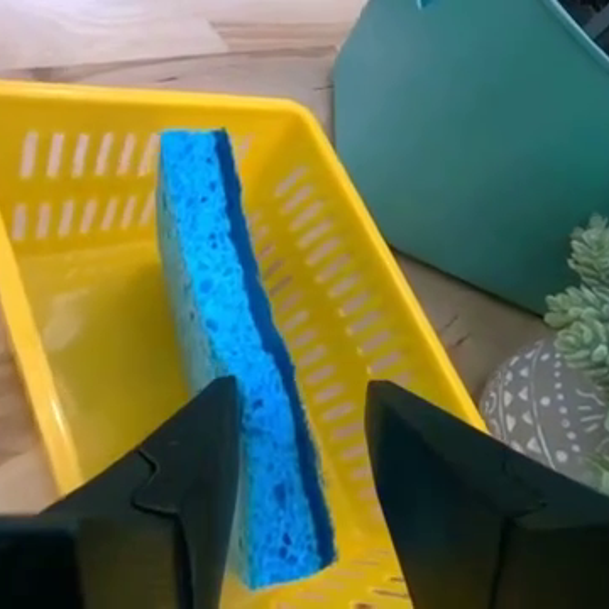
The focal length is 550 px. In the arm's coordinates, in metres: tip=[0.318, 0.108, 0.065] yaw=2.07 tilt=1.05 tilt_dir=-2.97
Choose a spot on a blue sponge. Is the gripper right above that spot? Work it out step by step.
Blue sponge: pixel (230, 339)
Going straight down, the gripper lands at: (300, 412)
Error right in the image ≈ -0.016 m
Error up in the image ≈ 0.013 m
Image right, in the arm's axes = (cos(yaw), sin(yaw)) = (cos(2.07), sin(2.07)) = (-0.479, 0.878)
Image up, in the arm's axes = (-sin(yaw), cos(yaw)) = (-0.878, -0.479)
Move = error right · image right + error up · image up = -0.016 · (-0.479, 0.878) + 0.013 · (-0.878, -0.479) = (-0.004, -0.020) m
Goal = tip + move = (0.318, 0.108) + (-0.004, -0.020) = (0.314, 0.088) m
Distance to move = √((-0.004)² + (-0.020)²) = 0.02040 m
Lined up (within 0.02 m)? 0.02040 ≥ 0.02, so no
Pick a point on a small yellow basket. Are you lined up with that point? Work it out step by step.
Small yellow basket: pixel (54, 141)
Going straight down, the gripper lands at: (300, 412)
Error right in the image ≈ -0.060 m
Error up in the image ≈ 0.071 m
Image right, in the arm's axes = (cos(yaw), sin(yaw)) = (cos(2.07), sin(2.07)) = (-0.479, 0.878)
Image up, in the arm's axes = (-sin(yaw), cos(yaw)) = (-0.878, -0.479)
Move = error right · image right + error up · image up = -0.060 · (-0.479, 0.878) + 0.071 · (-0.878, -0.479) = (-0.034, -0.087) m
Goal = tip + move = (0.318, 0.108) + (-0.034, -0.087) = (0.284, 0.021) m
Distance to move = √((-0.034)² + (-0.087)²) = 0.093 m
Lined up (within 0.02 m)? 0.093 ≥ 0.02, so no
